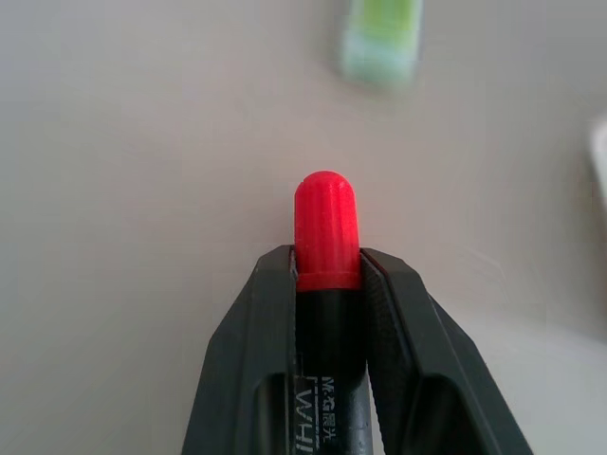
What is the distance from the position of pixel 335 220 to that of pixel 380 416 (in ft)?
0.145

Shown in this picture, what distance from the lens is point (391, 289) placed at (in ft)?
0.236

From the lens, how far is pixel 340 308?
0.279 ft

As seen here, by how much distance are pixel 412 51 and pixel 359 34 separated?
1.8cm

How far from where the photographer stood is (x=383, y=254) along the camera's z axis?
88 millimetres

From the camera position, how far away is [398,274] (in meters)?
0.075

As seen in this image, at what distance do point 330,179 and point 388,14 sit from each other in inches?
2.69

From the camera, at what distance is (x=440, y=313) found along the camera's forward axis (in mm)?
68

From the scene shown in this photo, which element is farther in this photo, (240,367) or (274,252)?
(274,252)

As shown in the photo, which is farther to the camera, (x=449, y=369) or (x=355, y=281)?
(x=355, y=281)

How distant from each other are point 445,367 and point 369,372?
2.8cm

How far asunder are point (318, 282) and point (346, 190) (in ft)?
0.085

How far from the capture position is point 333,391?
0.263 ft

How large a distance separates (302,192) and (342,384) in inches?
1.85

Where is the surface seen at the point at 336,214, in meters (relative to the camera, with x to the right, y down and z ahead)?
(0.008, -0.004, 0.093)

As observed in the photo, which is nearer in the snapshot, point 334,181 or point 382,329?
point 382,329

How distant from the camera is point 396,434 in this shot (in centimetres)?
6.6

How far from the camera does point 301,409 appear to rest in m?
0.080

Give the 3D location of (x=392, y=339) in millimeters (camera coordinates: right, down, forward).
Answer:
(16, 20, 67)

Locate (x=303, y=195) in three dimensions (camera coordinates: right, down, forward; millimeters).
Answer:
(0, -9, 97)

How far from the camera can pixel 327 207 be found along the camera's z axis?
0.093m
